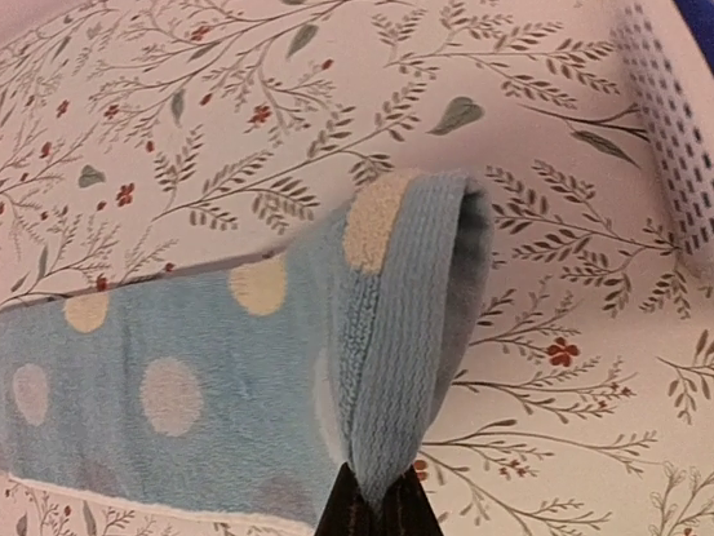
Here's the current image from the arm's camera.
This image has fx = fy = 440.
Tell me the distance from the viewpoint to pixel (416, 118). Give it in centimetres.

23 cm

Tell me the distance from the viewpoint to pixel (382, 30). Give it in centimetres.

25 cm

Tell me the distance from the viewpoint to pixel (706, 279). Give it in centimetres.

17 cm

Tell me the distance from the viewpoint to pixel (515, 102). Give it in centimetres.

22 cm

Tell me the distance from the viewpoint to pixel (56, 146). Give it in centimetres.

30 cm

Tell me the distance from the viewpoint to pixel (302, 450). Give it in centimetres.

20 cm

